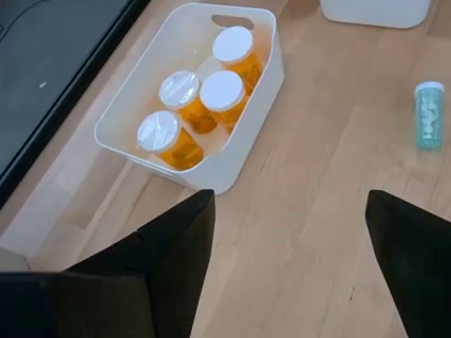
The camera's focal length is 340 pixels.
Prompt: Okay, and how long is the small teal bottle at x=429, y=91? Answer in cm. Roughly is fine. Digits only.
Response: 7

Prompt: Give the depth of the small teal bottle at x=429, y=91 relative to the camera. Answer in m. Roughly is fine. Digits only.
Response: 0.33

